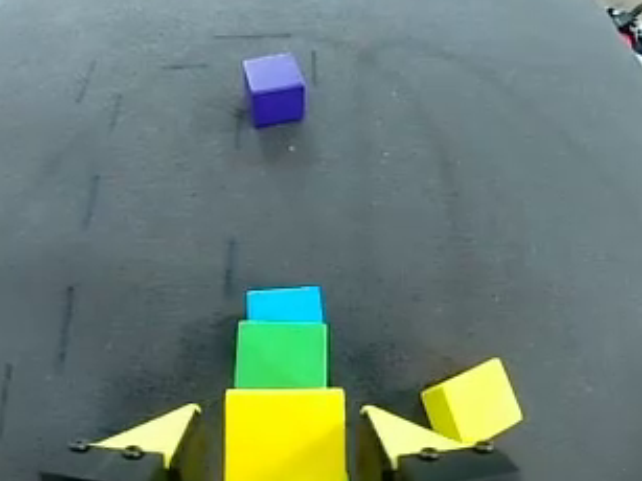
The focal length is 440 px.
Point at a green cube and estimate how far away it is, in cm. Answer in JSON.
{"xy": [281, 356], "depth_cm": 14.1}
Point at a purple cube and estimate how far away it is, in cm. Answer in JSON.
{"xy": [274, 84], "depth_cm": 23.3}
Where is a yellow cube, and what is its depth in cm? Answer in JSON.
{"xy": [285, 436], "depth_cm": 10.4}
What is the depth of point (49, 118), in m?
0.27
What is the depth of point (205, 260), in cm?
22.2
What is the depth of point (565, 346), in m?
0.20
